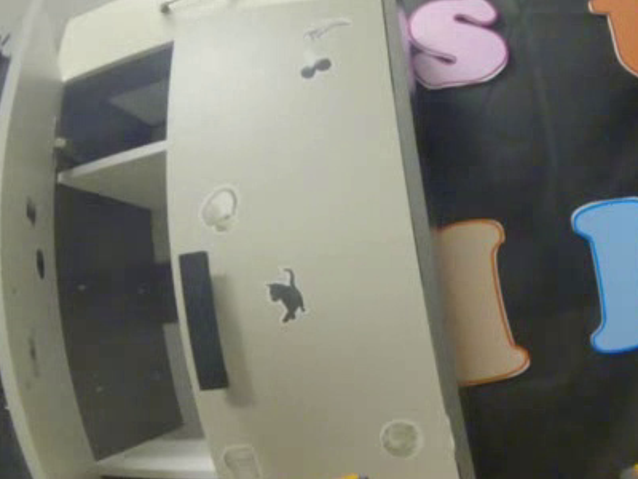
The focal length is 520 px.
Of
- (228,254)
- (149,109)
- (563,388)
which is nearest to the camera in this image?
(228,254)

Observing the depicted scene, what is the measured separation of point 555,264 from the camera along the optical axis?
31.39 inches

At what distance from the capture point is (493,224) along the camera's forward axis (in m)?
0.83

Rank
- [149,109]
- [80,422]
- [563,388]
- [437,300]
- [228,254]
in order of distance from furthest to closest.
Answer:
[149,109], [563,388], [80,422], [228,254], [437,300]

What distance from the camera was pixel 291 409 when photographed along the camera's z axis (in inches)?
19.54

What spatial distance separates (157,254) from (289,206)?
0.46 m

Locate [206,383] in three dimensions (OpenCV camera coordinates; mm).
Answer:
(-120, 158, 489)

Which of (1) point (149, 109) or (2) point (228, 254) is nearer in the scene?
(2) point (228, 254)

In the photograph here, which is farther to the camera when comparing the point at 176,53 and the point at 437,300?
the point at 176,53

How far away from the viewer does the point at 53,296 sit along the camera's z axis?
0.62m

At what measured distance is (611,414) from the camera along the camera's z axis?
2.434 ft

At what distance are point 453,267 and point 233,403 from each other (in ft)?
1.58

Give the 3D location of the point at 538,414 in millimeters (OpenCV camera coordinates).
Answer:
(369, 351, 784)

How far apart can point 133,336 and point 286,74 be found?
1.683ft

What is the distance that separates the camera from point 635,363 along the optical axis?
2.436 feet

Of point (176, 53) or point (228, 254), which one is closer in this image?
point (228, 254)

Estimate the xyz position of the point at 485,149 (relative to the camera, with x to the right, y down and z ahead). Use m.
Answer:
(0.286, -0.184, 0.851)

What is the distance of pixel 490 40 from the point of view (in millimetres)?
874

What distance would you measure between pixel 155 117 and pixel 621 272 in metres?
0.90

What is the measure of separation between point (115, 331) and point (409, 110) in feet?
1.85

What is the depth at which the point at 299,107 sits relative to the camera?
55.1cm

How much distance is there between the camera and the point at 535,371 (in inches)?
31.08

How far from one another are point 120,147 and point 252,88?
0.37 metres
